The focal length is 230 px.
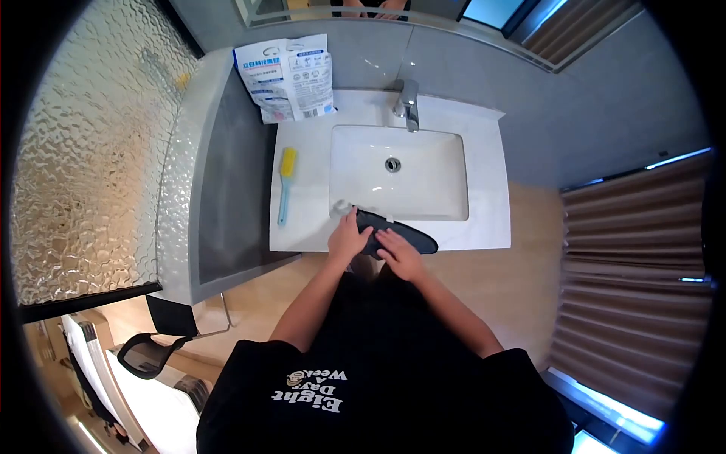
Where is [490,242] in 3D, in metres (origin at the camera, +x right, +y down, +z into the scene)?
(0.419, 0.049, 0.703)

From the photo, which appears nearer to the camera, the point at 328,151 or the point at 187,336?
the point at 328,151

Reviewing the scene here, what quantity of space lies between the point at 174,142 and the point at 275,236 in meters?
0.391

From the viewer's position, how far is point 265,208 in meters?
0.792

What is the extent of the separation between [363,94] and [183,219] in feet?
2.097

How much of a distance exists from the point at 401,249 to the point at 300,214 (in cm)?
30.2

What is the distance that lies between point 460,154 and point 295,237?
606 mm

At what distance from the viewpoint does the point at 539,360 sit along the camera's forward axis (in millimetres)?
1600

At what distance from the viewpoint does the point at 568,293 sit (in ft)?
5.005

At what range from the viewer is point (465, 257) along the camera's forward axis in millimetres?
1520

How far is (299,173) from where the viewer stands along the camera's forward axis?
0.656 m

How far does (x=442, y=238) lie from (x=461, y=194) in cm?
17.6

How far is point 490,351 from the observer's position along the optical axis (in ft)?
1.072

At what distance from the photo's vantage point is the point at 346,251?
0.532 metres

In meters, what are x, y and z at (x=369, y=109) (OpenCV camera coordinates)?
(0.012, -0.383, 0.687)

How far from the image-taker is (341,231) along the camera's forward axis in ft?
1.911

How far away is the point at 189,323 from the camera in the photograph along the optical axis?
0.860 m

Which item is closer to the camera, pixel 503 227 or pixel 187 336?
pixel 503 227

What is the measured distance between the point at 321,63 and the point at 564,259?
2.397 metres

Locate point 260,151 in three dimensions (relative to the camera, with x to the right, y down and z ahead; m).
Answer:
(-0.371, -0.266, 0.727)
